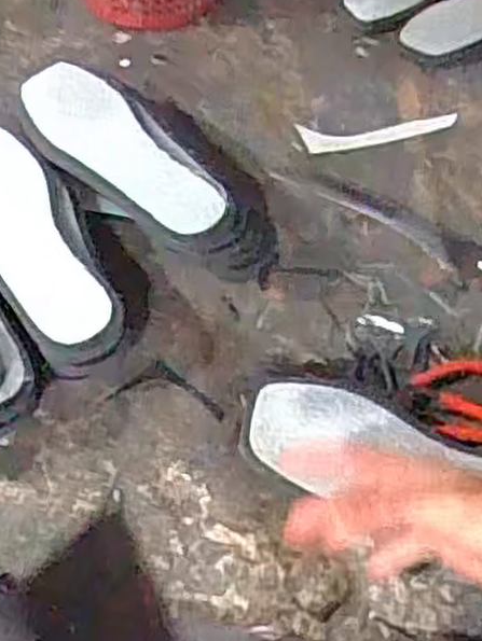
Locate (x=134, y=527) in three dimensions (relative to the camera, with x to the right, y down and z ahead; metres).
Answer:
(-0.074, 0.142, 0.587)

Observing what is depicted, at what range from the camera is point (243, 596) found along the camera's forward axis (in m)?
0.558

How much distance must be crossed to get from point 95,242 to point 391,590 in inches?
13.74

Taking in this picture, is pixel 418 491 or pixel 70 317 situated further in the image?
pixel 70 317

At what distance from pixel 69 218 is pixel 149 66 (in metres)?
0.282

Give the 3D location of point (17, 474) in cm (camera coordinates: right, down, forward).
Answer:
(-15.9, 10.9, 59.8)

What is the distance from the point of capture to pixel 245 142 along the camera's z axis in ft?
2.637

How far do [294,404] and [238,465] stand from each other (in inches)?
2.36

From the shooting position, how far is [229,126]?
81.3cm

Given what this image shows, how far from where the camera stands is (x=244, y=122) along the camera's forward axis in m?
0.818

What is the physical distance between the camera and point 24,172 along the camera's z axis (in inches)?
27.36

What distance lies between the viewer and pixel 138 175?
25.38 inches

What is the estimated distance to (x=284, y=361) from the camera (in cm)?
65.4

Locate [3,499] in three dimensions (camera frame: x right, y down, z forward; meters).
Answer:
(-0.167, 0.125, 0.591)

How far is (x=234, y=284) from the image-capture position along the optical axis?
0.700 metres

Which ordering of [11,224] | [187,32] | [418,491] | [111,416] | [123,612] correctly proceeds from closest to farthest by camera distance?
[418,491], [123,612], [111,416], [11,224], [187,32]

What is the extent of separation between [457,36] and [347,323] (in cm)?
40.8

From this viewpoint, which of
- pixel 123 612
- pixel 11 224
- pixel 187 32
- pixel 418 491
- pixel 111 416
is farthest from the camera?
pixel 187 32

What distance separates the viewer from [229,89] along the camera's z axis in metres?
0.865

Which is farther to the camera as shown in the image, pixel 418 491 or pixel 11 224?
pixel 11 224

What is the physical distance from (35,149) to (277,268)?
0.233m

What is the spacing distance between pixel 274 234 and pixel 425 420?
21.4 centimetres

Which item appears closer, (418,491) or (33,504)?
(418,491)
